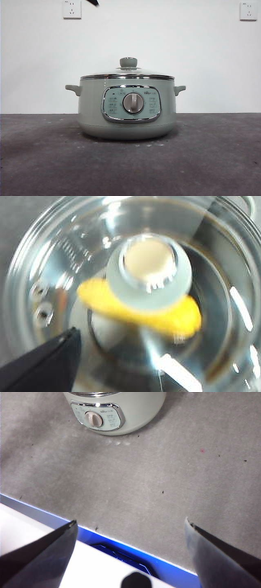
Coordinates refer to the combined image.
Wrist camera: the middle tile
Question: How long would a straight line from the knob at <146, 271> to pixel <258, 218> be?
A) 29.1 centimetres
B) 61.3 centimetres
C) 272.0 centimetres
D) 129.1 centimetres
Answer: A)

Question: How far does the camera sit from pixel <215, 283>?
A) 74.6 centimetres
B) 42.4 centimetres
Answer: B)

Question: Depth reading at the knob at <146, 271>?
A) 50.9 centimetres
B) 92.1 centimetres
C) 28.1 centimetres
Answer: C)

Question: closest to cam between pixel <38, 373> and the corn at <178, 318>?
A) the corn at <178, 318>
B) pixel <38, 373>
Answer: B)

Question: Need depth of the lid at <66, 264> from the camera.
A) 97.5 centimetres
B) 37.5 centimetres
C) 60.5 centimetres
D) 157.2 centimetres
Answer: B)

